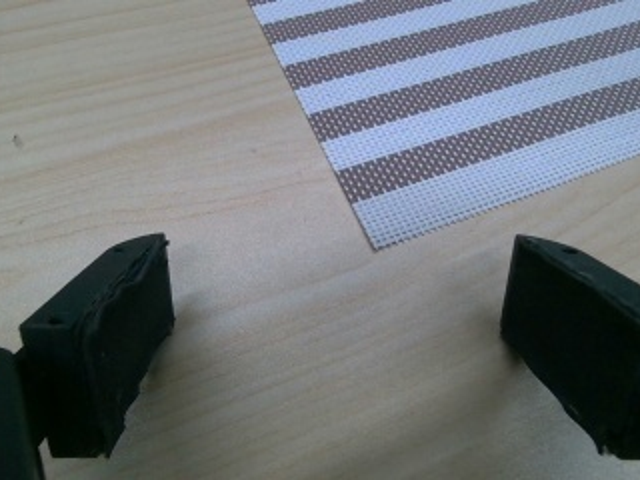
[INFO] viewer distance to the point at (487,51): 0.149 m
[INFO] the point at (557,279) observed depth: 0.075 m
[INFO] farthest of the point at (45,283) and the point at (369,37): the point at (369,37)
[INFO] point-to-point distance the point at (557,279)–the point at (487,51): 0.104 m
[INFO] estimated 3D distance, the point at (369,37) to the point at (461,313): 0.100 m
[INFO] the point at (461,313) depth: 0.105 m
[INFO] the point at (487,97) camera range: 0.139 m
